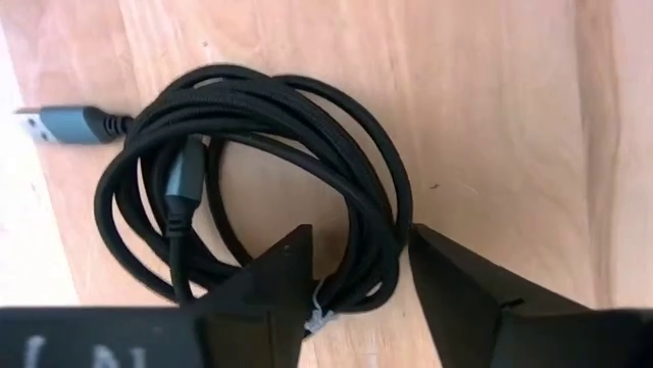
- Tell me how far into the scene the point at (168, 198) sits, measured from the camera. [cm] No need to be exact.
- Approximately 10 cm.
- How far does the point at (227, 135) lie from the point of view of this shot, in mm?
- Approximately 96 mm.
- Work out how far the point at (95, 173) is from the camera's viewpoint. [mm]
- Approximately 119 mm.
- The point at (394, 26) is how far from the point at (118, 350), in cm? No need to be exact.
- Approximately 10 cm.
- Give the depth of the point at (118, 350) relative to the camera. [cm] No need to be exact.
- Approximately 4 cm.
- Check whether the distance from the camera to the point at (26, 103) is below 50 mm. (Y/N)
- N.
